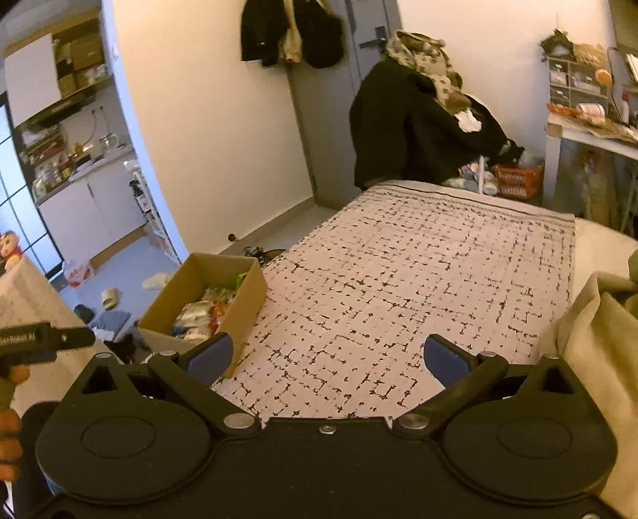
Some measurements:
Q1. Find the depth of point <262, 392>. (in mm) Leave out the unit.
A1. 387

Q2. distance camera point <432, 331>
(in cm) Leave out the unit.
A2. 39.8

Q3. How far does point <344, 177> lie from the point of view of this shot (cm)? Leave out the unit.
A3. 165.4

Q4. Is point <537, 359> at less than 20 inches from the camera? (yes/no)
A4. yes

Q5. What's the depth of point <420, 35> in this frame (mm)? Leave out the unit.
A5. 741

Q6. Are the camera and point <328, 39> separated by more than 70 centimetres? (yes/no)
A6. yes

